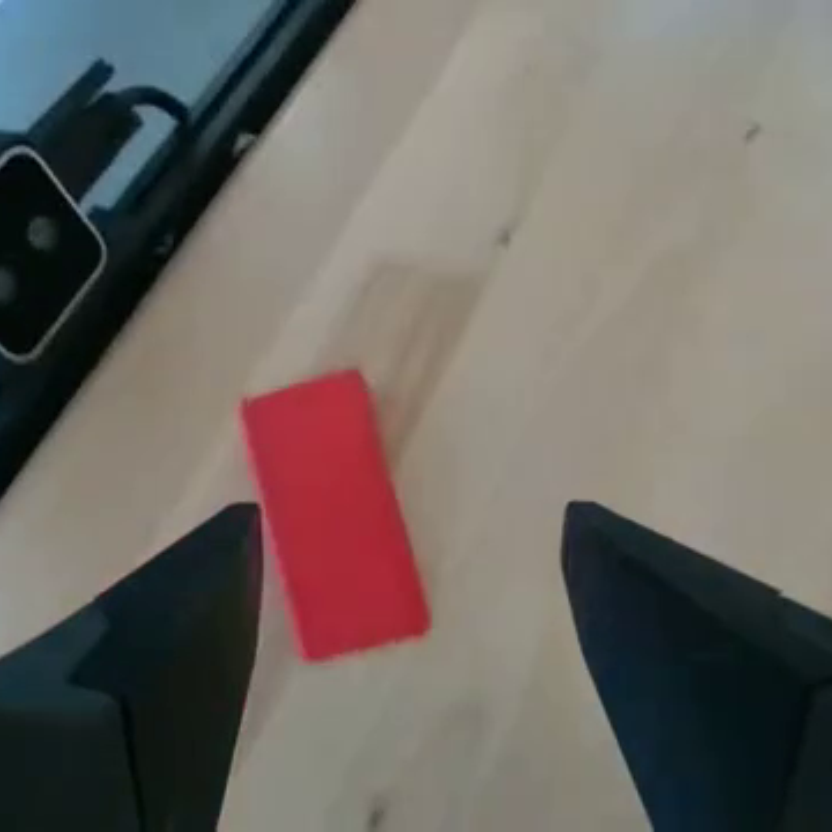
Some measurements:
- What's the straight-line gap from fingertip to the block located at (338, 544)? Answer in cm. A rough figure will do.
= 6
